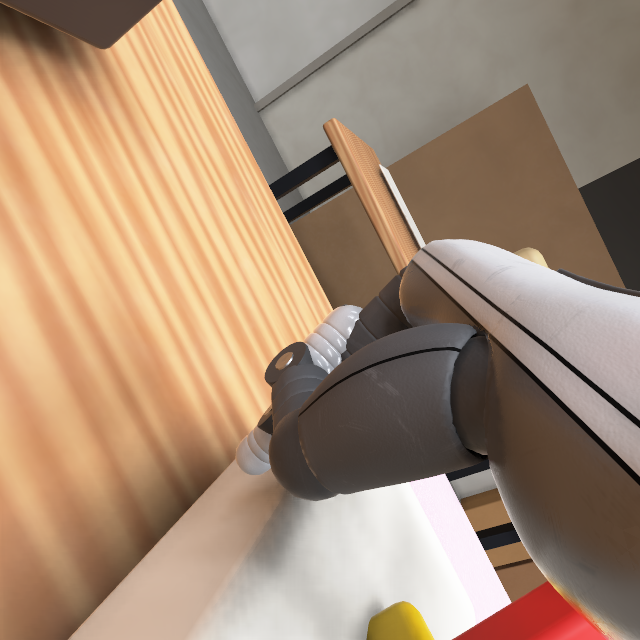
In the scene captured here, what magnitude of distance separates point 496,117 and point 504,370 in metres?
2.81

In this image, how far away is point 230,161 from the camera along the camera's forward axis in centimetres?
46.4

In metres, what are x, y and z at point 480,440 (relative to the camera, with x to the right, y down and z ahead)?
(0.028, 0.021, 0.082)

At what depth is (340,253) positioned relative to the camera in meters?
2.89

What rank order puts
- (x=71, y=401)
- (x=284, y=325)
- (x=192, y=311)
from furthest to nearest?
(x=284, y=325)
(x=192, y=311)
(x=71, y=401)

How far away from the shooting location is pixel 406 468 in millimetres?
90

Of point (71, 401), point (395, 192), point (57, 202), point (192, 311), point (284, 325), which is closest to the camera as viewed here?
point (71, 401)

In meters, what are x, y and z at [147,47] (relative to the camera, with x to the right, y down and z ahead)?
(-0.153, -0.242, 0.410)

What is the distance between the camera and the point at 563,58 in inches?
115.62

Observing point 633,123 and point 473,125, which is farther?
point 633,123

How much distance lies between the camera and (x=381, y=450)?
90 mm

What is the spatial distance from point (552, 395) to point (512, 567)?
4.28 meters

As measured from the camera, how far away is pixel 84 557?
17.1cm

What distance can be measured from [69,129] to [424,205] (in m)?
2.59

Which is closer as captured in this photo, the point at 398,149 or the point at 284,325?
the point at 284,325

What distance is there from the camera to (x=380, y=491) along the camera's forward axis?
0.660ft

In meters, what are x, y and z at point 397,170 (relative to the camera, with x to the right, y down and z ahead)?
(0.451, -0.869, 2.690)

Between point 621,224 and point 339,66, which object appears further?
point 339,66

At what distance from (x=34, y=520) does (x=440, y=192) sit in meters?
2.73

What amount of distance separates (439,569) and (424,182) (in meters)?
2.66

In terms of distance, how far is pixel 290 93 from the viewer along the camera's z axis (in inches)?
136.07

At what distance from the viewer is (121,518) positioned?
19.0 cm

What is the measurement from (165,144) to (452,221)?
8.211 feet
